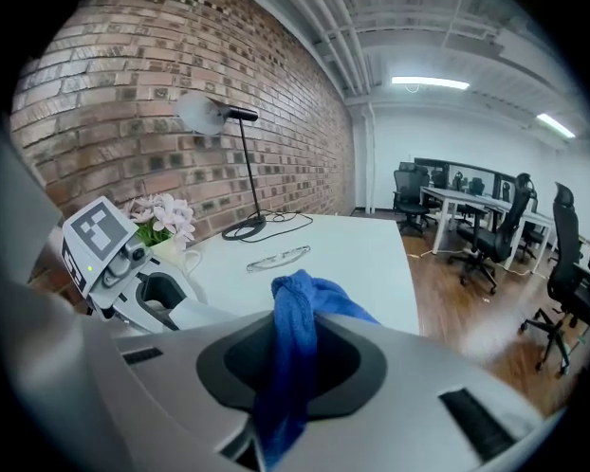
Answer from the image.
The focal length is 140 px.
The cloth located at (295, 338) and pixel (207, 282) differ in depth, and the closer of them is the cloth located at (295, 338).
Along the camera's viewing axis, pixel (212, 286) is 24.0 centimetres out.
The depth of pixel (201, 281) exceeds that of pixel (293, 342) by 17.6 centimetres.
For pixel (376, 205) versus pixel (230, 214), the deeper object is pixel (376, 205).
